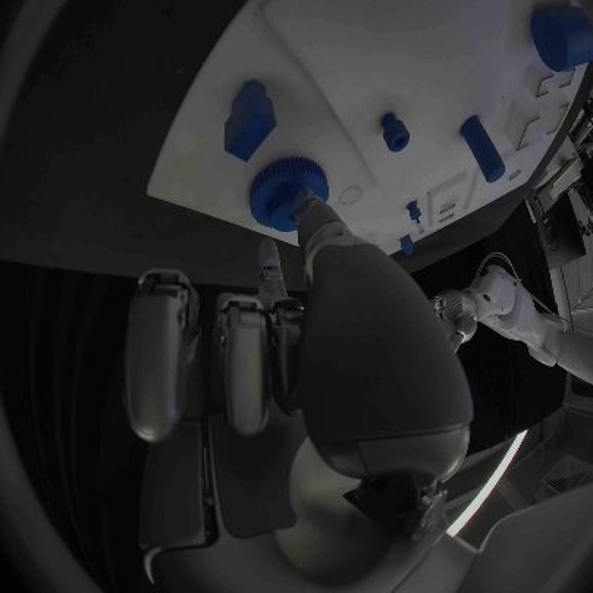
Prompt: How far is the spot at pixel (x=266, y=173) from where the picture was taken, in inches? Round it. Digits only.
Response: 5

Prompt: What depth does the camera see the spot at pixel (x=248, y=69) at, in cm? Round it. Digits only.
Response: 6

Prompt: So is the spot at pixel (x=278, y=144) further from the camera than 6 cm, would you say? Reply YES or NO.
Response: YES

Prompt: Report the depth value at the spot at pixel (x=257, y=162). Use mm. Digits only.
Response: 113

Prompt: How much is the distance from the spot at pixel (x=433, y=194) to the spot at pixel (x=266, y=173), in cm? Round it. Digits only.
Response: 19

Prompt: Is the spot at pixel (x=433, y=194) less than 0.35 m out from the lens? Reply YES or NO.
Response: YES

